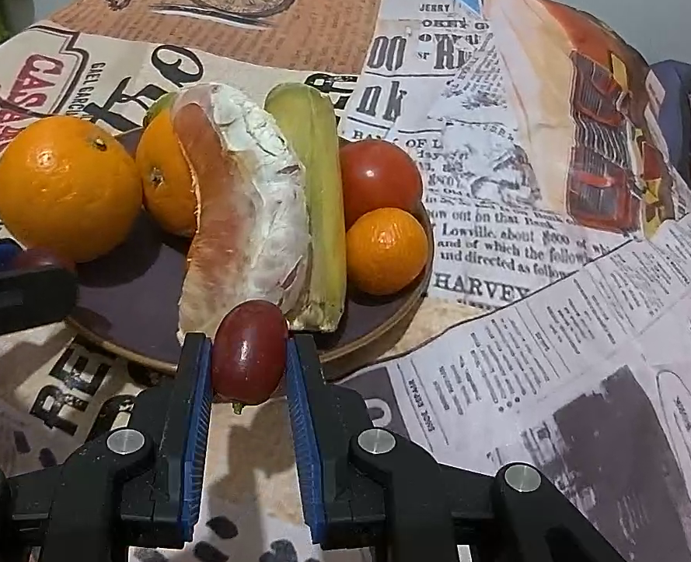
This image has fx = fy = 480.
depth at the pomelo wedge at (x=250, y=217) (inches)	6
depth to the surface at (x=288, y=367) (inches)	5
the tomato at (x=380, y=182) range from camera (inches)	8
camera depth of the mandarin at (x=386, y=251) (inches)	7
